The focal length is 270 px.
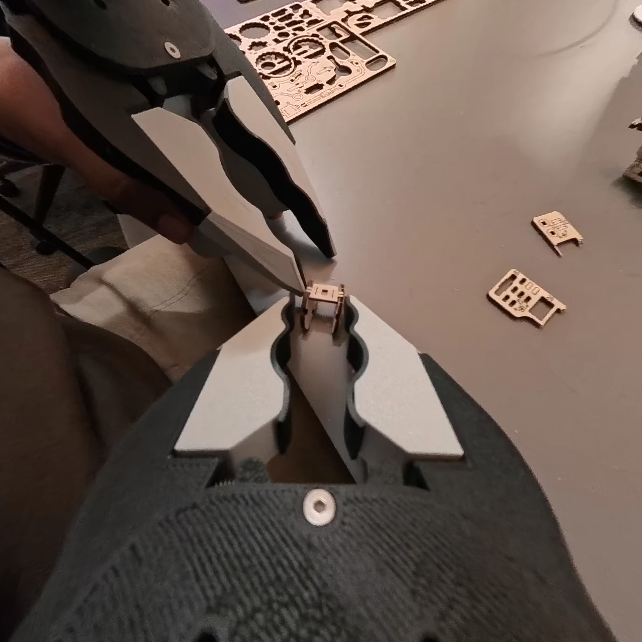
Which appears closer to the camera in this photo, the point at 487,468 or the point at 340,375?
the point at 487,468

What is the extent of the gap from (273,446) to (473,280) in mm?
162

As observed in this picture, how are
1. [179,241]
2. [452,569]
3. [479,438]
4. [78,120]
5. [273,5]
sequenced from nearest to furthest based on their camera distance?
[452,569]
[479,438]
[78,120]
[179,241]
[273,5]

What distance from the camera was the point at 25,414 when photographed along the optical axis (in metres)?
0.117

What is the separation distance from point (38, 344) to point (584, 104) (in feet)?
1.465

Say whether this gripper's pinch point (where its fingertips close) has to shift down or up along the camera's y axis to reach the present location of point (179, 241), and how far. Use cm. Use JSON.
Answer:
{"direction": "up", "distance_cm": 2.7}

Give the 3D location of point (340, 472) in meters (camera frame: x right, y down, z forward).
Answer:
(0.010, 0.076, 0.134)

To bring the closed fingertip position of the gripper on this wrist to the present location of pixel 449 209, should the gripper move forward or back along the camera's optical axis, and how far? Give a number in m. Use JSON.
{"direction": "forward", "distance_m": 0.043}

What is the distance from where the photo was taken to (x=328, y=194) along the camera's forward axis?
20.1 cm

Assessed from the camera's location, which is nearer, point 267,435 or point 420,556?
point 420,556

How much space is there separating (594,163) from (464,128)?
0.339 feet

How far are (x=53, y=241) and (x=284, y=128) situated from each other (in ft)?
3.426

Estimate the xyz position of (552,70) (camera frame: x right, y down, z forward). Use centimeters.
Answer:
(22.6, -24.5, 26.3)

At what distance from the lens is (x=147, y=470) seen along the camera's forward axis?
5.9 cm

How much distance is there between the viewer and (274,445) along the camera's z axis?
7.2cm

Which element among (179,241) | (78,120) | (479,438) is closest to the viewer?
(479,438)

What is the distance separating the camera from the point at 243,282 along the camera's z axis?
6.74 inches

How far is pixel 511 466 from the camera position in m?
0.060

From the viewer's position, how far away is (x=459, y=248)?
183mm

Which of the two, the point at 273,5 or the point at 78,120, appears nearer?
the point at 78,120

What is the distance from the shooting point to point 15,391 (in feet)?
0.393

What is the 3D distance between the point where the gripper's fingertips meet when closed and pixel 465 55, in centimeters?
31.7

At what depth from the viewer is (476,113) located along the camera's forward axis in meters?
0.238

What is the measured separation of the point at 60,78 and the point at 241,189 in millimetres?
89

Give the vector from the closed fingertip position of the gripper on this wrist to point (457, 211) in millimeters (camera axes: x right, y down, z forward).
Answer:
(99, -65, 43)

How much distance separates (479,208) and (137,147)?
0.208 metres

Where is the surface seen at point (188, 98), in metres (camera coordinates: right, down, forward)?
(-0.065, -0.109, 0.132)
